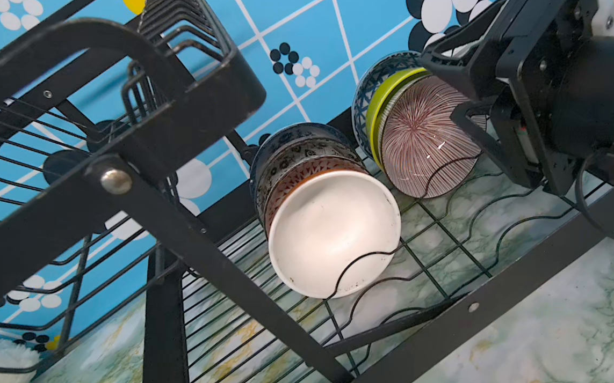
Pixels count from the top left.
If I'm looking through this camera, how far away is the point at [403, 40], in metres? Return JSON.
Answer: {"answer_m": 0.545}
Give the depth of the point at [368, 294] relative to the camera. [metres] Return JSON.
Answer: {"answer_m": 0.336}
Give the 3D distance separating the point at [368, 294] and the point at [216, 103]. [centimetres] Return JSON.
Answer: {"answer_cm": 25.7}
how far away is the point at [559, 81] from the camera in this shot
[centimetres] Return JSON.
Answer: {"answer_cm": 16.0}
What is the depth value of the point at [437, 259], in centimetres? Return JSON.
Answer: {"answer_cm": 31.1}
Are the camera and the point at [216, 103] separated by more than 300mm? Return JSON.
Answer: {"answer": false}
